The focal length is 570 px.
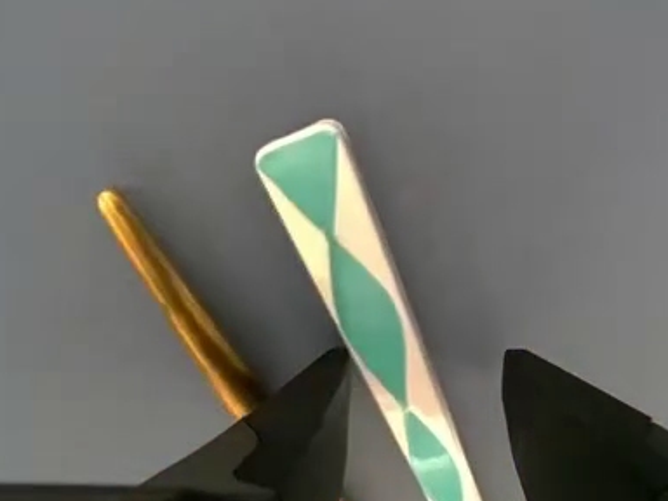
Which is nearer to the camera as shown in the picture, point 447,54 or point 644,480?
point 644,480

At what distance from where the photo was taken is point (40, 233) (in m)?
0.103

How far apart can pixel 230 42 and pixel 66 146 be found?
0.033 metres

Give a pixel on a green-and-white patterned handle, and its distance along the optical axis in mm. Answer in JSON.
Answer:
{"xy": [366, 277], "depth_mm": 104}

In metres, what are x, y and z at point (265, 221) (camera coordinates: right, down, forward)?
(-0.012, -0.005, 0.105)

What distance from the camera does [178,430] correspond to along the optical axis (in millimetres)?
115

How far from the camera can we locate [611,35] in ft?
0.327

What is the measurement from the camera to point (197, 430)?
0.115 meters

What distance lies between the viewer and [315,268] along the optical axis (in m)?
0.104

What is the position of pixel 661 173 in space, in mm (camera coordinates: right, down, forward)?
(64, -15, 107)

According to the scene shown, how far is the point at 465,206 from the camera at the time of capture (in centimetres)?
10.6

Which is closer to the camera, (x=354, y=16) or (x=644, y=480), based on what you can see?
(x=644, y=480)

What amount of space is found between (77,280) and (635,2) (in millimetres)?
113

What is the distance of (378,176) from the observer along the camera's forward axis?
104 millimetres

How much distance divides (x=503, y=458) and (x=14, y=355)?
0.102 metres

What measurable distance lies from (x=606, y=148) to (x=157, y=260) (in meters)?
0.086

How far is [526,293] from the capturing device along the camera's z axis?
11.2 cm

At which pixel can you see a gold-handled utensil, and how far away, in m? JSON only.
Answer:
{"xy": [167, 289], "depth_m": 0.104}
